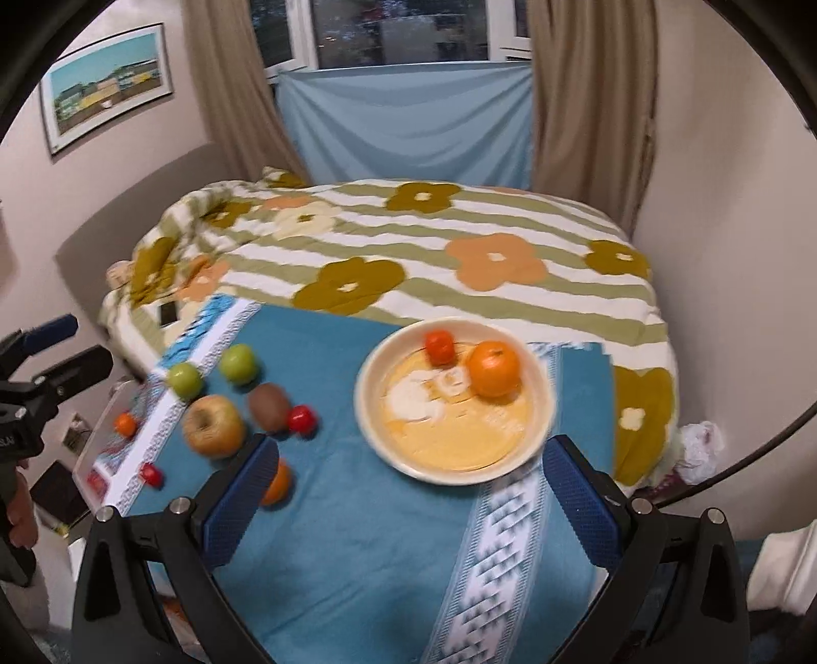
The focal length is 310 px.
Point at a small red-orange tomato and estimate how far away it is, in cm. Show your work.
Pixel: (440, 346)
Endpoints: (440, 329), (440, 368)
Apparent size = 368 - 329 = 39 px
Actual size ~ 4.3 cm
Depth = focal length * actual size / apparent size = 310 * 4.3 / 39 = 34.2 cm
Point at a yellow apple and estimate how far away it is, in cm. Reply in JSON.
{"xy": [213, 425], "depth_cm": 27.0}
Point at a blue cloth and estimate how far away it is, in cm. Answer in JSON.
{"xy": [358, 562], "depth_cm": 23.0}
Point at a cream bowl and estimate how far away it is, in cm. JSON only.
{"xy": [543, 409], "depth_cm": 29.2}
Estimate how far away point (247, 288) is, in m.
0.844
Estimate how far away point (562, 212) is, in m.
0.954
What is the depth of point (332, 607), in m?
0.200
